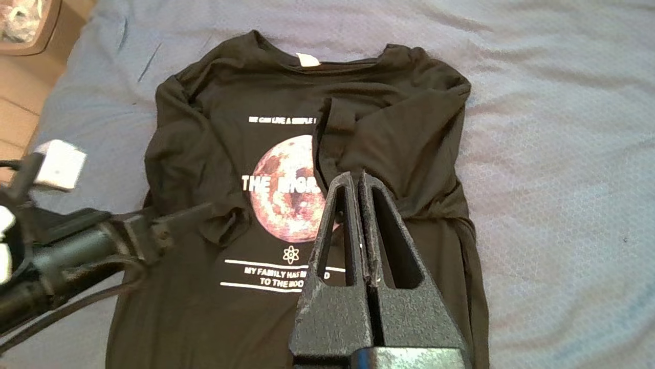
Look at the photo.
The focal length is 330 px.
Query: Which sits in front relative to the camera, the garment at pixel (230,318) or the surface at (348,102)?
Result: garment at pixel (230,318)
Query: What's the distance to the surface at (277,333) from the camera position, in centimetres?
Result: 36.8
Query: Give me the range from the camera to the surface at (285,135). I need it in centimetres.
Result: 43.4
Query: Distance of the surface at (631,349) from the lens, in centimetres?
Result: 33.1
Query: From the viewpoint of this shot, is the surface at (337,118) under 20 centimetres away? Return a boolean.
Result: False
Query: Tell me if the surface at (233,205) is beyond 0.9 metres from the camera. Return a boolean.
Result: False
